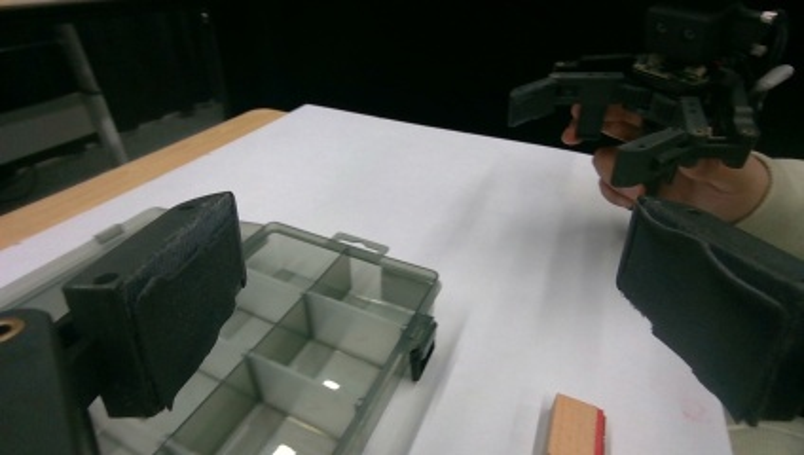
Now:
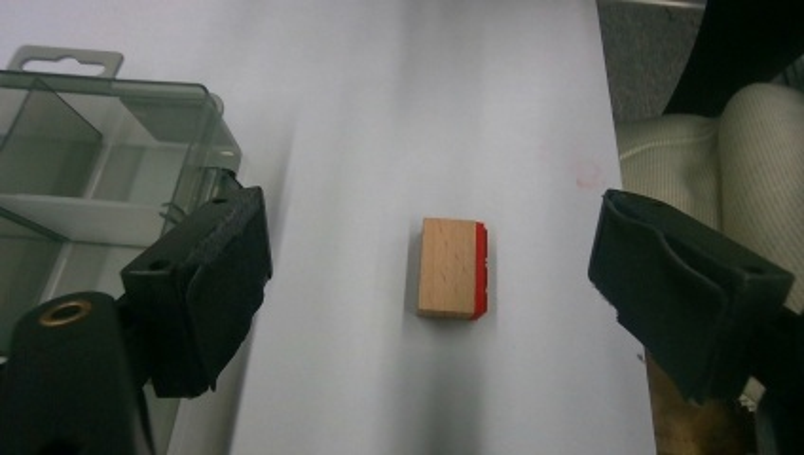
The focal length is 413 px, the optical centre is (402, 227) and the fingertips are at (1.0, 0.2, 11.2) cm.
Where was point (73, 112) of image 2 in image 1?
[349, 272]
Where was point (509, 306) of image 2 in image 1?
out of view
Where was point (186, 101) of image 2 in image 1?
[421, 279]
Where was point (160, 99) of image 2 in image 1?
[405, 274]
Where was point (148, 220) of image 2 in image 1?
[383, 335]
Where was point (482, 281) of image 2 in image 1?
[600, 451]
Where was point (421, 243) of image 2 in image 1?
[553, 410]
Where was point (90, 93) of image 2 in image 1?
[367, 261]
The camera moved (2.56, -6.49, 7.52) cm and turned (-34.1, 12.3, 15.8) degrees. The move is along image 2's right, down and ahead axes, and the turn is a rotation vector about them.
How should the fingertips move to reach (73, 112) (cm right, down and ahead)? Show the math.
Match in image 1: (349, 272)
Lens distortion: small
Without the rotation = (349, 272) rotated by (34.1, -12.3, -15.8) degrees = (220, 37)
Shift in x = 220 − 73 = 147 px
Pixels from centre = 220 − 402 = -182 px
Depth = (focal length × move right − pixels from centre × move ahead) / shift = (413 × 2.56 − (-182) × 7.52) / 147 = (1057.28 − (-1368.64)) / 147 = 2425.92 / 147 = 16.5 cm
Right of the camera ≈ -13.3 cm
Down from the camera ≈ -4.7 cm
Offset = (right, down, depth) − fingertips = (-13.3, -4.7, 16.5) − (1.0, 0.2, 11.2) = (-14.3, -4.9, 5.3) cm
Between the fingers? no
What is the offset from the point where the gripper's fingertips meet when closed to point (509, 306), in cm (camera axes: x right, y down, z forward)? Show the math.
Match in image 1: out of view, so can't triangulate
Depth ≈ 16.0 cm
Right of the camera = (x − centre x) × depth / focal length = (509 − 402) × 16.0 / 413 = 4.1 cm
Down from the camera = (y − centre y) × depth / focal length = (306 − 227) × 16.0 / 413 = 3.1 cm
Offset = (right, down, depth) − fingertips = (4.1, 3.1, 16.0) − (1.0, 0.2, 11.2) = (3.1, 2.9, 4.8) cm
Between the fingers? no
